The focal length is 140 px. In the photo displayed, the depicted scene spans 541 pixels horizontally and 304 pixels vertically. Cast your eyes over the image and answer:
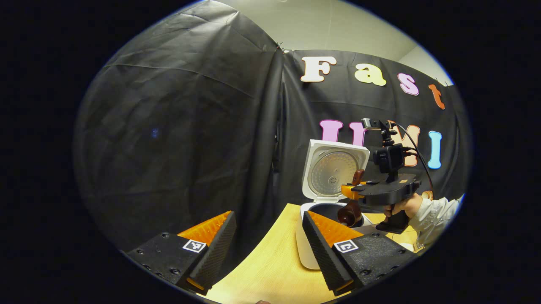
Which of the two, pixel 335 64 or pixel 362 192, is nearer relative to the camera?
pixel 362 192

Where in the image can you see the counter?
(270,270)

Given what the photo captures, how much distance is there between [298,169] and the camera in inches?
34.03

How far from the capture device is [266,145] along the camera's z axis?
783mm

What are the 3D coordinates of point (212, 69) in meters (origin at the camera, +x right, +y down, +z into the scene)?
(-0.192, -0.320, 0.341)

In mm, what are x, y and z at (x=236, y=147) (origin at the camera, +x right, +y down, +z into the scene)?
(-139, -30, 547)

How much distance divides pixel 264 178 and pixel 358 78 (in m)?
1.05

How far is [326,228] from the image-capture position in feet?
0.31

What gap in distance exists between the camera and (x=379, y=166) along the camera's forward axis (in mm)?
179

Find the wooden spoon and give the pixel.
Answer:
(350, 215)

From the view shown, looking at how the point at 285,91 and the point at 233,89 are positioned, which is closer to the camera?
the point at 233,89

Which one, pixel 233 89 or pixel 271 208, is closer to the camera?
pixel 233 89

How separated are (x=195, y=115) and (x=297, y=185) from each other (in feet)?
2.48

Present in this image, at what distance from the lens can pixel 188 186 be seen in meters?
0.35

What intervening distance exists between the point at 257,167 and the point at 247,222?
15.47 inches

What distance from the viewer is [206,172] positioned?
41.5cm

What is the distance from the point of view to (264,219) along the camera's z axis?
33.58 inches

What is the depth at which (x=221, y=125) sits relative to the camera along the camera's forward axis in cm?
45.1

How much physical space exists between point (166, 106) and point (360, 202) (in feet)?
1.60
